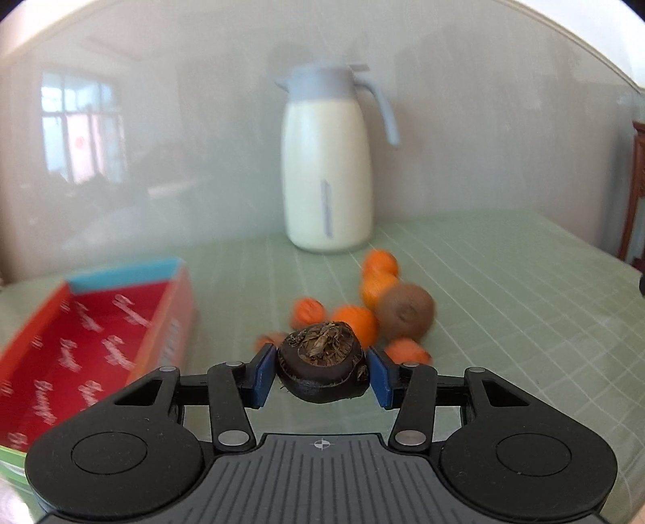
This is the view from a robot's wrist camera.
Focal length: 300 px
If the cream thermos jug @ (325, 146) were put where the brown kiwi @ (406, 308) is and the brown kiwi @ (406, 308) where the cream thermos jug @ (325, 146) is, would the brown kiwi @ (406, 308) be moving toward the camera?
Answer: no
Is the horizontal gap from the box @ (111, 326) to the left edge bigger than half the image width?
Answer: no
